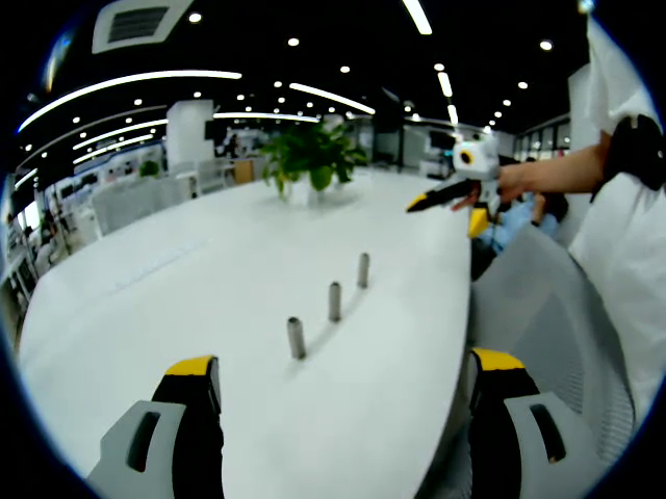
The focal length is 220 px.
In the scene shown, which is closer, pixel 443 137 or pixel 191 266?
pixel 191 266

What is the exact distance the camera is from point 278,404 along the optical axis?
6.80 inches

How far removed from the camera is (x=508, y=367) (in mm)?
68

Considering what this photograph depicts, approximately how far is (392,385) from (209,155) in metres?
5.994

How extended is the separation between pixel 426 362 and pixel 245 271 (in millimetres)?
331

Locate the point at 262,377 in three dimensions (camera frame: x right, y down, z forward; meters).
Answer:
(-0.082, 0.132, 0.199)

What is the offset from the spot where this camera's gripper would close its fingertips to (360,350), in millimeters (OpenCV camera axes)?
(21, 54, 125)

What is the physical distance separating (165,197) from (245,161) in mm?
3565

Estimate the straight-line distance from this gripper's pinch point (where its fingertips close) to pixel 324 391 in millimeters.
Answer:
112

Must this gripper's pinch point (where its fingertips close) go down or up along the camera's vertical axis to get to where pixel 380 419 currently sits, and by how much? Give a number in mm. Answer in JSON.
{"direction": "down", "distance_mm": 97}

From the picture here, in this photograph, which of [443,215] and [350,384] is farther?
[443,215]

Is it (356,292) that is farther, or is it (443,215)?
(443,215)

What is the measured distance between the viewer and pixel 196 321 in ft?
0.846

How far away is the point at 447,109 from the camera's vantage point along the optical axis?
4.504 metres

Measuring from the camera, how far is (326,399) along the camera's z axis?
0.183 metres

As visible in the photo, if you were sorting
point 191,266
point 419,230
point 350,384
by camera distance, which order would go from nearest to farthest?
point 350,384 → point 191,266 → point 419,230

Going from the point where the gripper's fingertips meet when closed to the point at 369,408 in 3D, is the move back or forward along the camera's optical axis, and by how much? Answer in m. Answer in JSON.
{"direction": "forward", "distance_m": 0.059}

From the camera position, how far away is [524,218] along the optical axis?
824mm

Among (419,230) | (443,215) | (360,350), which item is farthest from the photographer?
(443,215)

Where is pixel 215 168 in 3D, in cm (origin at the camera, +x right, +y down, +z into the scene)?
(-176.2, -121.8, 261.2)

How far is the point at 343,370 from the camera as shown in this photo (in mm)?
216

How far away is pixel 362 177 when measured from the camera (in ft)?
4.697

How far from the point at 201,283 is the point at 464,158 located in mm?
509

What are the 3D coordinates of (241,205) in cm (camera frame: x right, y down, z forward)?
(-37.9, -19.1, 78.0)

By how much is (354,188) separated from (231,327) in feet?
3.042

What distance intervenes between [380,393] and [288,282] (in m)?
0.231

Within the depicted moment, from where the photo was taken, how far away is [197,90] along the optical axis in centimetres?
332.9
